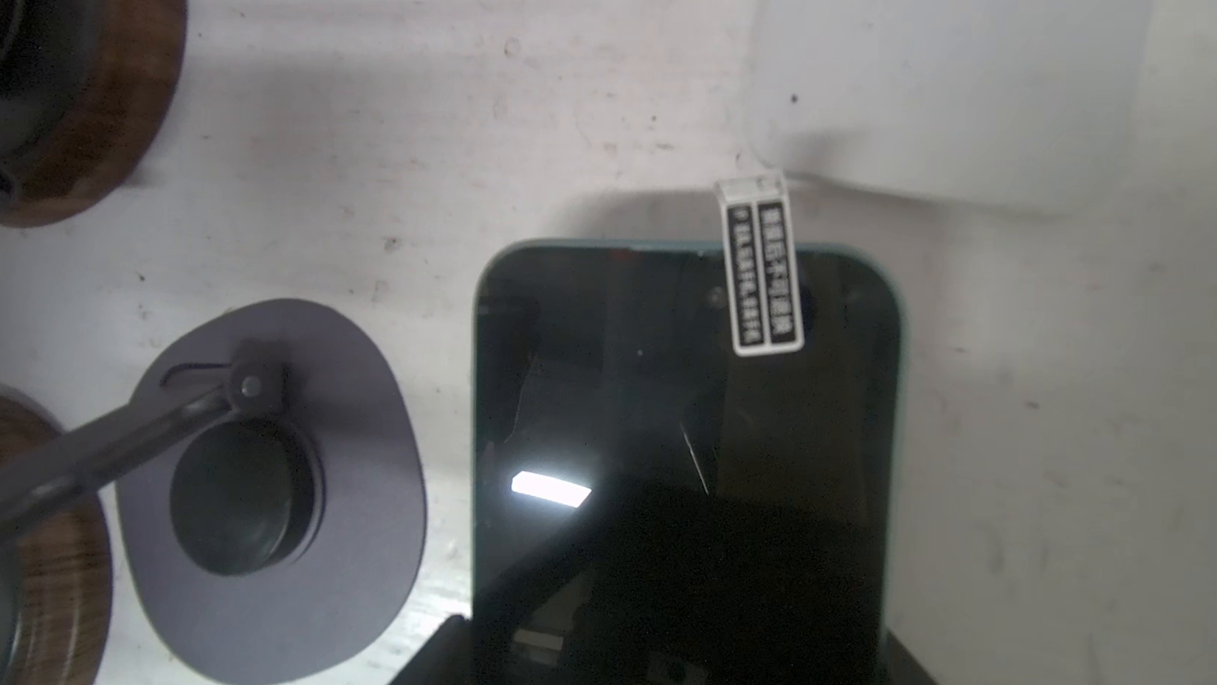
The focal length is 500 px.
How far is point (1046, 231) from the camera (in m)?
0.094
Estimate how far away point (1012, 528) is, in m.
0.091
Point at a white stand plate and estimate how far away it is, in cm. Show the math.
Location: (954, 72)
Endpoints: (753, 23), (1140, 71)
Size in pixels = √((1140 - 753)² + (71 - 23)²) = 390 px
True size ≈ 7.0 cm
Distance from the camera = focal length · true size / size in pixels = 500 · 7.0 / 390 = 9.0 cm
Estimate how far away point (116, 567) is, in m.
0.125
